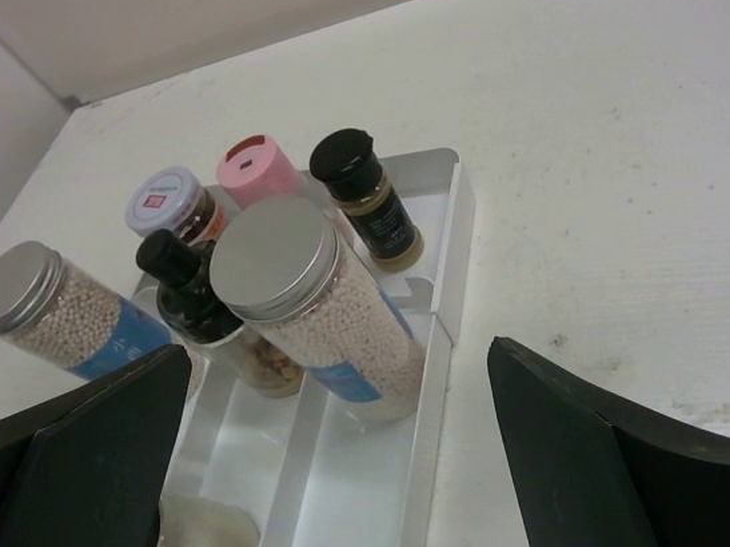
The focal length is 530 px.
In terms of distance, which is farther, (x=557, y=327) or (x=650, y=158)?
(x=650, y=158)

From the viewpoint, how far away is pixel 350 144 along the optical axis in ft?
1.028

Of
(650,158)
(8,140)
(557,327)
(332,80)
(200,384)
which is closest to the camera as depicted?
(557,327)

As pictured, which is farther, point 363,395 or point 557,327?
point 557,327

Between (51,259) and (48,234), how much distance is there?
0.400 metres

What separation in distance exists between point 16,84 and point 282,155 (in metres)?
0.719

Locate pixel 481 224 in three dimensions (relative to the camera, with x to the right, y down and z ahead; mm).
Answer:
(83, -35, 379)

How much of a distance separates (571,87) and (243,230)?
1.030 feet

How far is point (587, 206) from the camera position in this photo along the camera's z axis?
0.352 m

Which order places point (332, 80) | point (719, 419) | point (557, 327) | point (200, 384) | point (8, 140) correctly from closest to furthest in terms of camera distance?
point (719, 419) < point (557, 327) < point (200, 384) < point (332, 80) < point (8, 140)

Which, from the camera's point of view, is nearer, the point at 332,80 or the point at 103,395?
the point at 103,395

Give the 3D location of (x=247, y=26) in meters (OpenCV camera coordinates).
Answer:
(-0.156, -0.329, 0.698)

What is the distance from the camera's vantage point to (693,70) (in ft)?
1.251

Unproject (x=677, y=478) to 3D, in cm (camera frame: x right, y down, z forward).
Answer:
(3.6, 2.4, 6.0)

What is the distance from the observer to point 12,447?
75mm

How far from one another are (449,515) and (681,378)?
141mm

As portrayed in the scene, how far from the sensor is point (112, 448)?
101 mm

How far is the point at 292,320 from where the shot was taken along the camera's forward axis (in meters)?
0.217

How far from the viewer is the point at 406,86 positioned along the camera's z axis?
1.660 feet

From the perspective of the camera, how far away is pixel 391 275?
1.252 feet

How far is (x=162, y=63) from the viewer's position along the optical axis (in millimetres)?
778

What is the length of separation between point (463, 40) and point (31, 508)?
0.526 metres

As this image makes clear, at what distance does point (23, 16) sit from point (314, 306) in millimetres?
810
